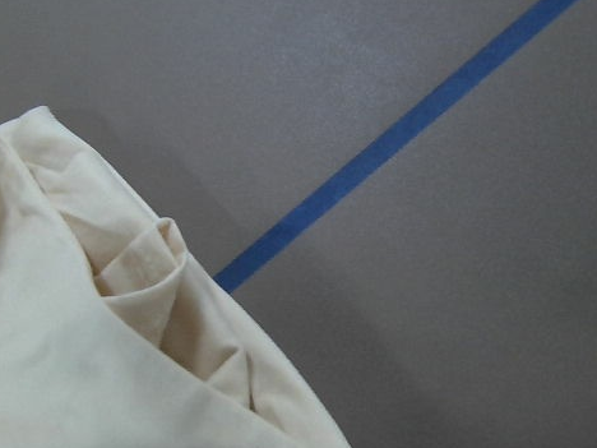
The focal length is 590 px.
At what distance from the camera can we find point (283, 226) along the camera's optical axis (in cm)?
23.0

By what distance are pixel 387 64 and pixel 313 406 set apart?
0.449ft

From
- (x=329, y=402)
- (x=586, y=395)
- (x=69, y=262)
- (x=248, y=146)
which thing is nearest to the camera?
(x=586, y=395)

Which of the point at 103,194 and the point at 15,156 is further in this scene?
the point at 15,156

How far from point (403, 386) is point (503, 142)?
0.10m

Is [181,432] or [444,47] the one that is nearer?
[181,432]

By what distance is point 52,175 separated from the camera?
9.68 inches

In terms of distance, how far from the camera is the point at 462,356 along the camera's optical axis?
0.20 metres

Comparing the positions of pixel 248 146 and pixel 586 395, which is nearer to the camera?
pixel 586 395

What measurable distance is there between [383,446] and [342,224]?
0.263 ft

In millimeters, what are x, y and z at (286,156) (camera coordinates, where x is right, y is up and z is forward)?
(-5, 27, 239)

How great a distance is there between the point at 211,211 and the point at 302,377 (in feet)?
0.26

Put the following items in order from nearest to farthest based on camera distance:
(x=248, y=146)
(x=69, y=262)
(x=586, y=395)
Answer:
(x=586, y=395) < (x=69, y=262) < (x=248, y=146)

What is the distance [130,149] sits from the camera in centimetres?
26.4

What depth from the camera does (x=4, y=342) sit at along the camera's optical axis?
228mm

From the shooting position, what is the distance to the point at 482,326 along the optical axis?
0.643 feet

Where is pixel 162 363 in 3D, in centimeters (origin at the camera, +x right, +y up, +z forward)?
(-4.5, -4.6, 19.6)

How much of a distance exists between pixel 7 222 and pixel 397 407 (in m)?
0.17

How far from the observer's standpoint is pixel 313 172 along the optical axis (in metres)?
0.23

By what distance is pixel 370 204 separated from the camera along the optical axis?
0.22m

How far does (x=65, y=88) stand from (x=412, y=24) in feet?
0.55

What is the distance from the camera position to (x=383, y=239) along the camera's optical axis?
0.22 metres

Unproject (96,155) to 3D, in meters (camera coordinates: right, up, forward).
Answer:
(-0.083, 0.028, 0.246)
